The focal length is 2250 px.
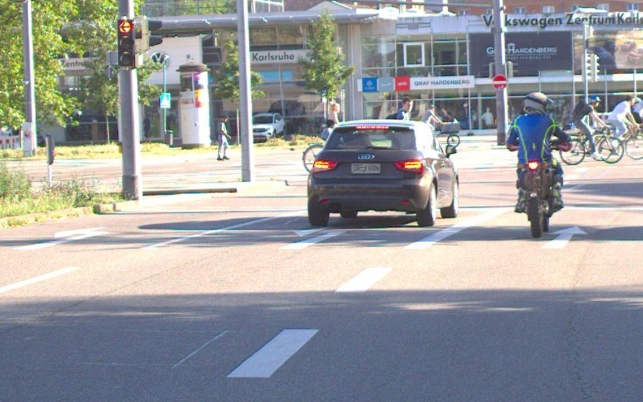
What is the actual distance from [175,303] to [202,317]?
1.26m

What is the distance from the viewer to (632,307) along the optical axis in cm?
1764

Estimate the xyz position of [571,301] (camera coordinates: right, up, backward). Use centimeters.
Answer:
(205, -82, -1834)

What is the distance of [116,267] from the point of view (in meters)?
22.3

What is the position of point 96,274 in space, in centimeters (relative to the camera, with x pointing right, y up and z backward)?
(-213, -69, -2126)

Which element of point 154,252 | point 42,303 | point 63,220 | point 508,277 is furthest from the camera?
point 63,220

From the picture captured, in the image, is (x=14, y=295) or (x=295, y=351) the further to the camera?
(x=14, y=295)

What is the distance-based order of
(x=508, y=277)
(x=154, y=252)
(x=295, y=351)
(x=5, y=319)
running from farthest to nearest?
1. (x=154, y=252)
2. (x=508, y=277)
3. (x=5, y=319)
4. (x=295, y=351)

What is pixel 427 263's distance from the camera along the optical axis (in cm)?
2279

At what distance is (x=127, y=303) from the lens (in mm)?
18313

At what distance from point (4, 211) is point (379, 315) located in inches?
571

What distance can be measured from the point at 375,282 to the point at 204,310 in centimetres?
285

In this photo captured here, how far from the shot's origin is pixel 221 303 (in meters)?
18.3

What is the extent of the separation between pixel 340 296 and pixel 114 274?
10.8 feet

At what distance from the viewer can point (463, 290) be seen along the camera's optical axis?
19381 mm

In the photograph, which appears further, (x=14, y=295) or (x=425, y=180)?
(x=425, y=180)

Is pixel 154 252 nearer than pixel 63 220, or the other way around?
pixel 154 252

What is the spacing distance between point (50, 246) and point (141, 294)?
665 centimetres

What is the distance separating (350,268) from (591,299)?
13.0 ft

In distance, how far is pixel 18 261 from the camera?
2340 centimetres

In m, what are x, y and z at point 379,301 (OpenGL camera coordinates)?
(0.48, -0.82, -18.41)

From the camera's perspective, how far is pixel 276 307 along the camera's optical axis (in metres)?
17.8

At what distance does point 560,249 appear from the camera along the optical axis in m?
24.6
